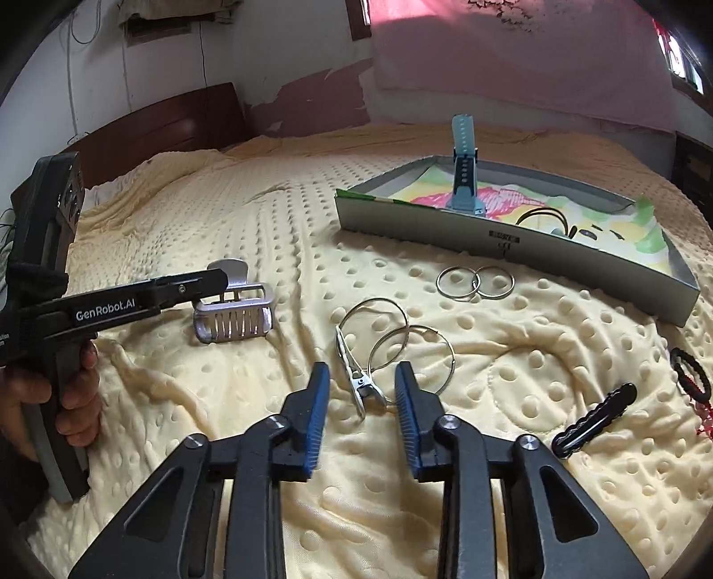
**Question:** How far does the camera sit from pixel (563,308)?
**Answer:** approximately 5.0 in

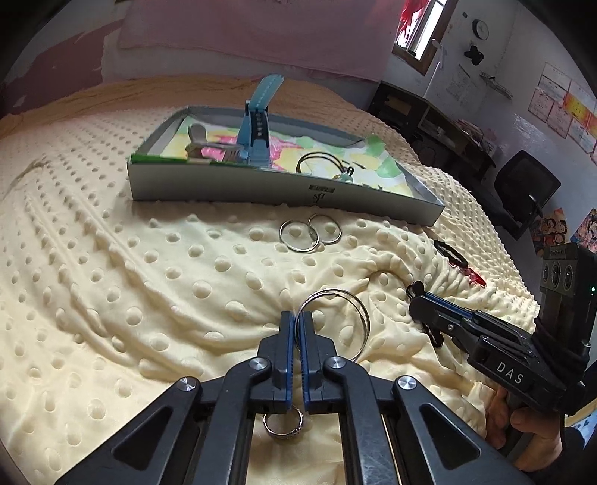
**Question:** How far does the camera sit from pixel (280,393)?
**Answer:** approximately 2.6 in

